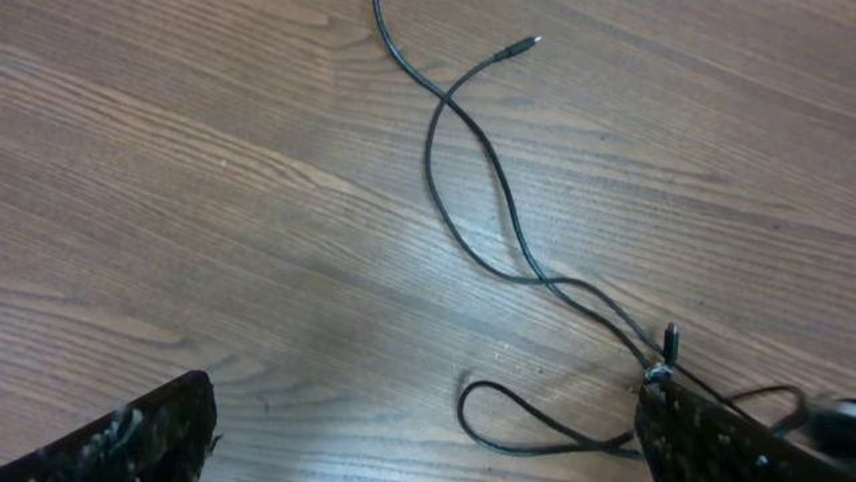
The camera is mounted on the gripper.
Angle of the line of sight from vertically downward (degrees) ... 6
